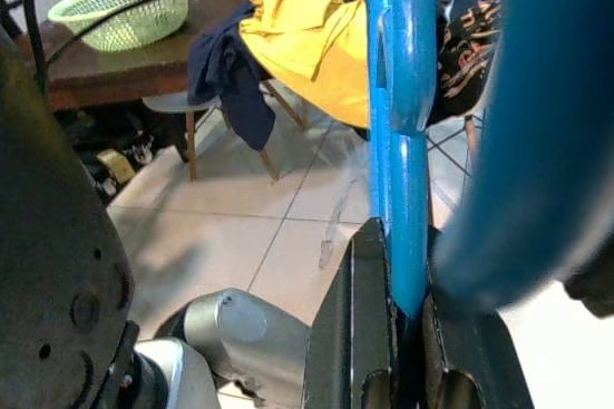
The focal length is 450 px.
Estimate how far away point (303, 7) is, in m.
0.826
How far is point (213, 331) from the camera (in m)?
0.421
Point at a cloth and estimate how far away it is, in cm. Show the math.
Pixel: (224, 70)
Endpoints: (188, 88), (261, 73)
Size in pixels = sqrt((261 - 188)^2 + (88 - 73)^2) = 75 px
True size: about 14.3 cm
Depth = focal length * true size / size in pixels = 450 * 14.3 / 75 = 85.8 cm
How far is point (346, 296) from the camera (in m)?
0.074
